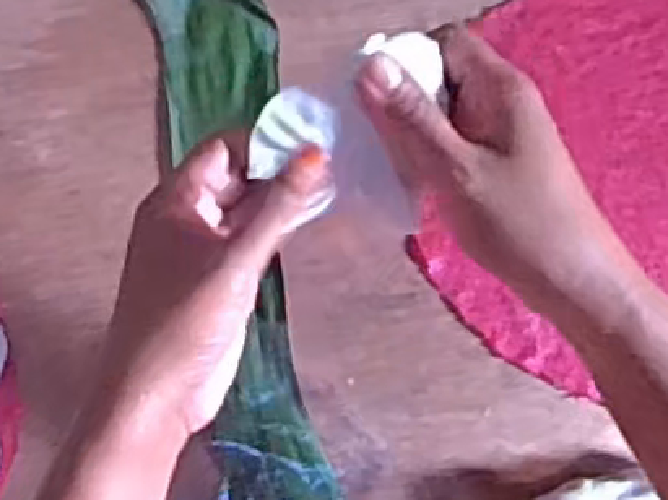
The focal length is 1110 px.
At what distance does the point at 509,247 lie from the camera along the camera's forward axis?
43.4cm

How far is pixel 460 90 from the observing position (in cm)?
46.5

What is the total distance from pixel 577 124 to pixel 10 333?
354 mm

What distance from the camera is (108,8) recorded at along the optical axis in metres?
0.690

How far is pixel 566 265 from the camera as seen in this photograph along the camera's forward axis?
17.03 inches

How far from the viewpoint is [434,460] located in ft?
1.979

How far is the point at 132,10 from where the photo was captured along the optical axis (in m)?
0.689

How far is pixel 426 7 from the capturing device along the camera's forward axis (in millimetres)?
706

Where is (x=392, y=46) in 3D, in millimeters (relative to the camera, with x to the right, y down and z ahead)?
(23, -82, 455)

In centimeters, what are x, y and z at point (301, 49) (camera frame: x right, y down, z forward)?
(-2.1, -12.3, 68.7)

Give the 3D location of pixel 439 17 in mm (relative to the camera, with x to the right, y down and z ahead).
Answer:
(64, -145, 705)

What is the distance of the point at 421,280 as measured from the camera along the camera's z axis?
64.3 cm

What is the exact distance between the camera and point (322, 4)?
2.293 ft

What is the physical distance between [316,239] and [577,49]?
0.207m
